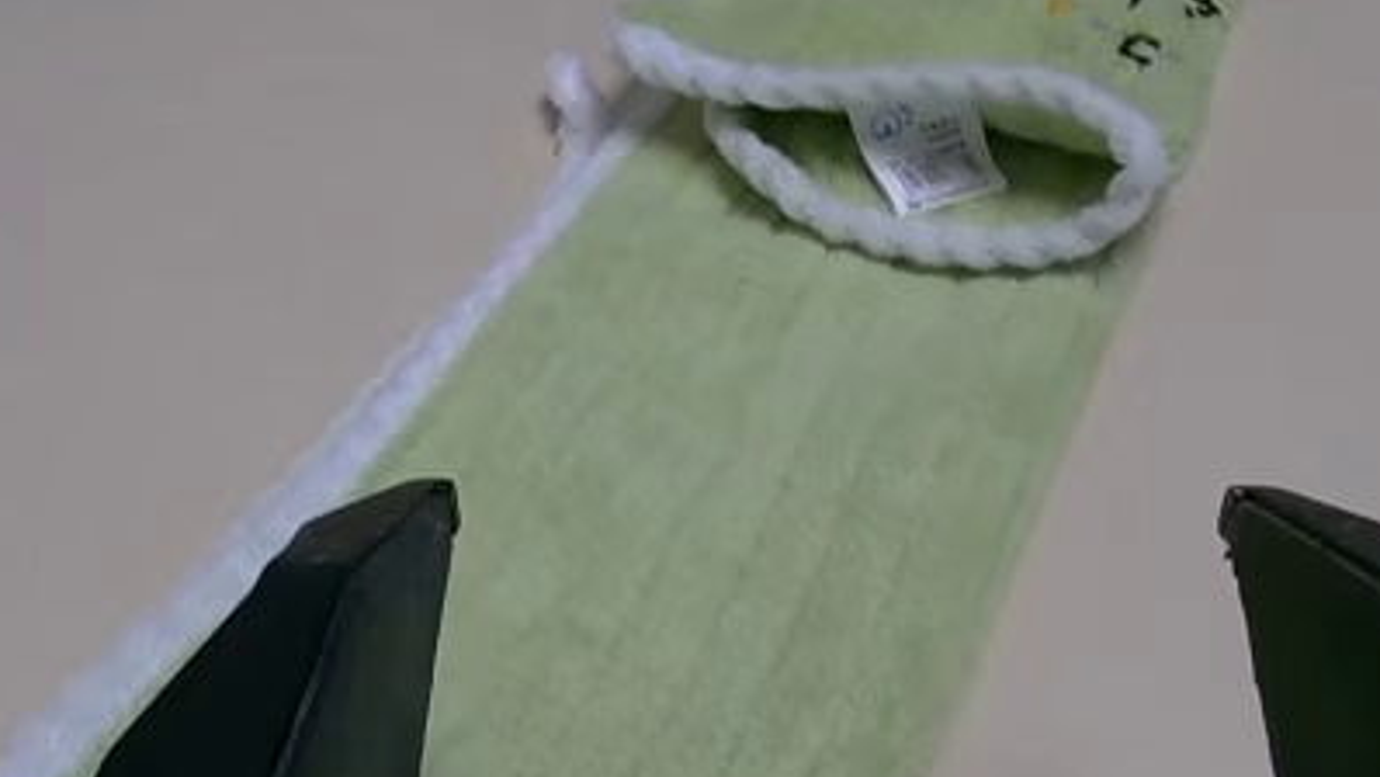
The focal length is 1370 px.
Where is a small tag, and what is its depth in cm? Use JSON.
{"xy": [924, 150], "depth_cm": 26.4}
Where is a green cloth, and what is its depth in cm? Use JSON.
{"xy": [747, 449], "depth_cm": 22.7}
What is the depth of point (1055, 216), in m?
0.256
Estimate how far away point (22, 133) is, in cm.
30.4
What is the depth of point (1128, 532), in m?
0.216
